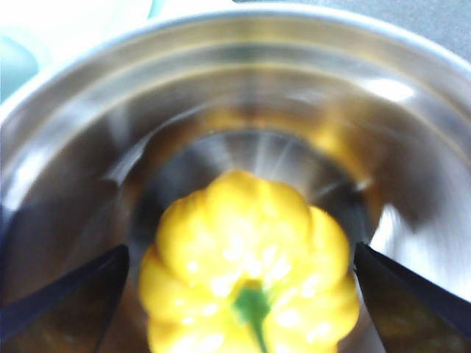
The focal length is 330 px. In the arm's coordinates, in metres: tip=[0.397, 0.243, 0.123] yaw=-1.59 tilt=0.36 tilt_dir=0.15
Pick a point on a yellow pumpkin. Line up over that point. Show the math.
Yellow pumpkin: pixel (250, 257)
Where the gripper would land: (244, 255)
Gap right in the image ≈ 0.003 m
Gap up in the image ≈ 0.005 m
Image right, in the arm's axes = (cos(yaw), sin(yaw)) = (cos(-1.59), sin(-1.59)) = (-0.019, -1.000)
Image up, in the arm's axes = (-sin(yaw), cos(yaw)) = (1.000, -0.019)
Move = gap right * image right + gap up * image up = 0.003 * (-0.019, -1.000) + 0.005 * (1.000, -0.019) = (0.005, -0.003) m
Goal = tip + move = (0.397, 0.243) + (0.005, -0.003) = (0.402, 0.240) m
Distance to move = sqrt(0.005^2 + (-0.003)^2) = 0.006 m
Already lined up (within 0.02 m)? 0.006 < 0.02, so yes
